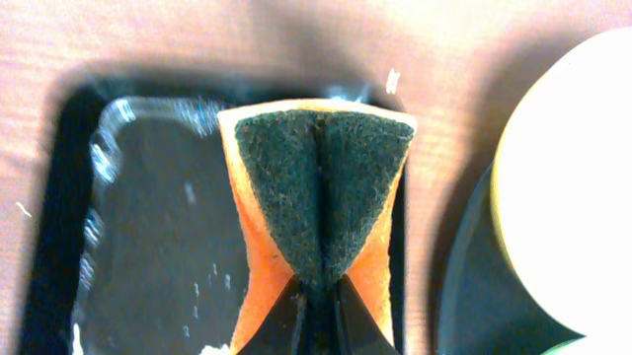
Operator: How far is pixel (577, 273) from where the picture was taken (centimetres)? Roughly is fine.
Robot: 21 centimetres, roughly.
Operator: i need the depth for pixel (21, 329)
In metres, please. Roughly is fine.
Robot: Looks like 0.18 metres.
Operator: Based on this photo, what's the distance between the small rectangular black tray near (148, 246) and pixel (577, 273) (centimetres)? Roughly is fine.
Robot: I get 28 centimetres.
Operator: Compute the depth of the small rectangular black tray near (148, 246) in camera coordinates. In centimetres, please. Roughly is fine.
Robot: It's about 20 centimetres away.
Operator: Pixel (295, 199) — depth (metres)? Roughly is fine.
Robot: Looks like 0.09 metres.
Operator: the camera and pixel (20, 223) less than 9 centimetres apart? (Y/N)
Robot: N
